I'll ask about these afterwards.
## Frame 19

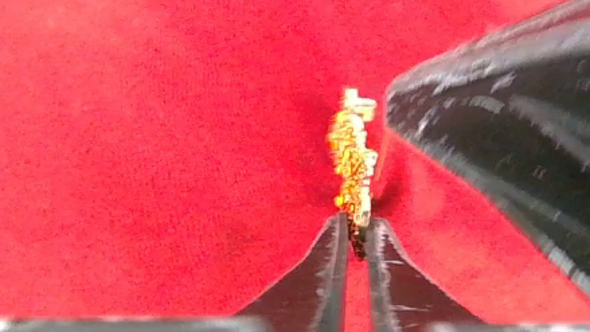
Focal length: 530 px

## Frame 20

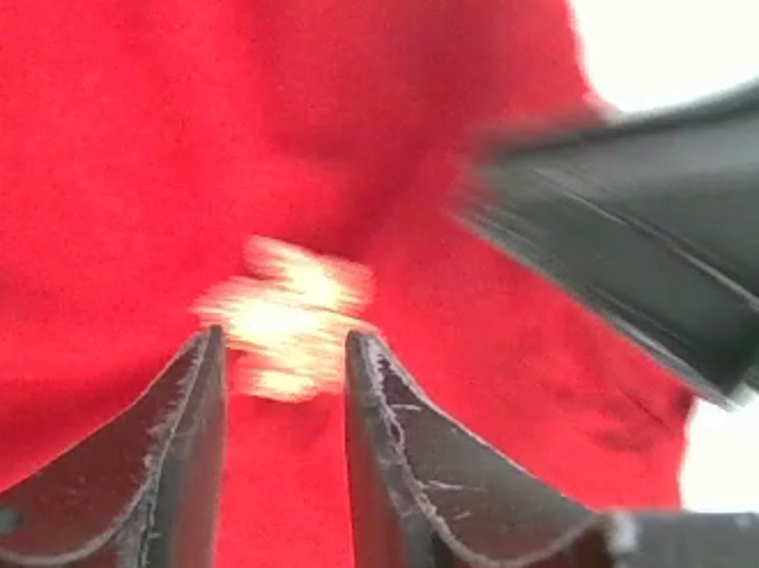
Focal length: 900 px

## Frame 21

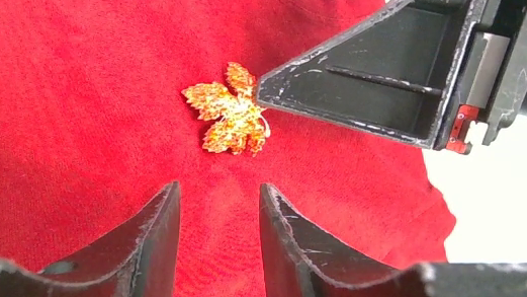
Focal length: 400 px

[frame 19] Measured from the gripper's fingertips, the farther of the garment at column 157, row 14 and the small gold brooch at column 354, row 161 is the garment.
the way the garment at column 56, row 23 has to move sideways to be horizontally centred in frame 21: right.
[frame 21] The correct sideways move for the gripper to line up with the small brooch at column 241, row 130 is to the right.
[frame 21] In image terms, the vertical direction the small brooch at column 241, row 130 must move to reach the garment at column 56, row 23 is up.
